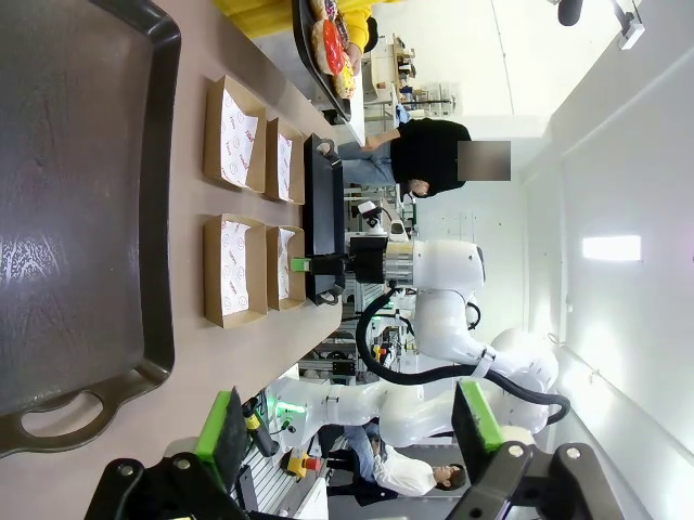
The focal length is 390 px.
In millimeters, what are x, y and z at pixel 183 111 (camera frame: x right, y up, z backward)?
(-196, 186, -421)

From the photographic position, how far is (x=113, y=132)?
0.308 meters

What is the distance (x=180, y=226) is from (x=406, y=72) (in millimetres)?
4818

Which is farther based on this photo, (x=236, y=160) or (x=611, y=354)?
(x=611, y=354)

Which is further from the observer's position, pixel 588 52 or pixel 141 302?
pixel 588 52

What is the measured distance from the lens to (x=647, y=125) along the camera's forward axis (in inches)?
80.80

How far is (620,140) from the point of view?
2.449 meters

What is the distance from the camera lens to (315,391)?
1.030 meters

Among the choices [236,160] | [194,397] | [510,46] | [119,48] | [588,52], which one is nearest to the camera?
[119,48]

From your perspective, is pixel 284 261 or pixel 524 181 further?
pixel 524 181

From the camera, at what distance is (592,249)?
120.18 inches

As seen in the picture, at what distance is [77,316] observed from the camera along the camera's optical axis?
0.889 ft

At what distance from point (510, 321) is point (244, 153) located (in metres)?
4.507

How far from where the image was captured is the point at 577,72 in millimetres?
3669

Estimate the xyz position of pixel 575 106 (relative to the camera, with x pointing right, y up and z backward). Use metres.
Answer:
(2.243, 1.559, -3.177)

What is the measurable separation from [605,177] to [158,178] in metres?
3.451

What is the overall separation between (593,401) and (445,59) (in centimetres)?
418.4

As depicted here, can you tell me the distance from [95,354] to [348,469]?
3.307 metres

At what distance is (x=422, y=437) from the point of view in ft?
3.088

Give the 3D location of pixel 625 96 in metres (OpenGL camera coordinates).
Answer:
(2.127, 1.288, -2.260)

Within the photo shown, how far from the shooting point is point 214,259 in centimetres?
46.8

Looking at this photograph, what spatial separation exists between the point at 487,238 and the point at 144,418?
4557 mm

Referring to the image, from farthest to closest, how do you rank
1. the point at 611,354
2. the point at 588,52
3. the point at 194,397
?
the point at 588,52, the point at 611,354, the point at 194,397
